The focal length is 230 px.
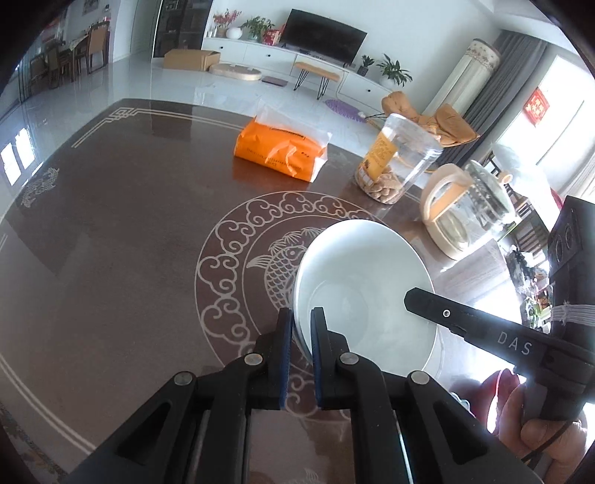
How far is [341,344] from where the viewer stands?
89mm

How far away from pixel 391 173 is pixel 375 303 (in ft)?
0.956

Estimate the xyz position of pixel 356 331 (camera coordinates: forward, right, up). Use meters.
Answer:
(0.159, 0.041, -0.056)

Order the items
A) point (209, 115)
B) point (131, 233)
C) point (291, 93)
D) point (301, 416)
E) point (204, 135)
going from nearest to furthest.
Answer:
1. point (301, 416)
2. point (131, 233)
3. point (204, 135)
4. point (209, 115)
5. point (291, 93)

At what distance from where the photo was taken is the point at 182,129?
35.5cm

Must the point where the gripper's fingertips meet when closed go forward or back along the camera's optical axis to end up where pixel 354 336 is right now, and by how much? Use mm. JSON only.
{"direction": "forward", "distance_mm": 27}

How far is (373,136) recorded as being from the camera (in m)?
1.848

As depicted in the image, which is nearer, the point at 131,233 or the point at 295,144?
the point at 131,233

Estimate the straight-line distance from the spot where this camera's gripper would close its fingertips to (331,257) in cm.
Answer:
4.6

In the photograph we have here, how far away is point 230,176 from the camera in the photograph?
32.7 centimetres

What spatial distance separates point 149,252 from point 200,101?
1.850m

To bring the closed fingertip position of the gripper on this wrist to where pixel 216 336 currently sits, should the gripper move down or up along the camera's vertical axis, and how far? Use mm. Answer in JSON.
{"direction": "down", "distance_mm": 46}

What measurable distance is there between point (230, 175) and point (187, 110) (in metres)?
0.262

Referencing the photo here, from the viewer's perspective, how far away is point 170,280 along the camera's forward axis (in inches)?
8.76

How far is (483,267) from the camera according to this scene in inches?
18.42

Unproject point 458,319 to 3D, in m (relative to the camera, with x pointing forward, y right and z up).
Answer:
(0.108, 0.092, -0.037)

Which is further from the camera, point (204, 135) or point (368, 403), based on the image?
point (204, 135)

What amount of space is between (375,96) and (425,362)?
9.074ft

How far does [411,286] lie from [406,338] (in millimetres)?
39

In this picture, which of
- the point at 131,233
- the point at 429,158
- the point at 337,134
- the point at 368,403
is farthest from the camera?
the point at 337,134

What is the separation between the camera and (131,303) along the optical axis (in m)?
0.192

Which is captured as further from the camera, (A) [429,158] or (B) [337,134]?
(B) [337,134]

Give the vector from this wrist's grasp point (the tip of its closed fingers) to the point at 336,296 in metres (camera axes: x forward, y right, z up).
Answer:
(0.031, 0.026, 0.006)

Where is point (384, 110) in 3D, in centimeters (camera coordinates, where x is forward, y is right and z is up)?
(153.3, 69.7, 121.2)

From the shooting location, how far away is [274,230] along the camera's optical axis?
0.302 metres

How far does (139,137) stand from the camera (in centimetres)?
31.1

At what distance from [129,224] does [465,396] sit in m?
0.574
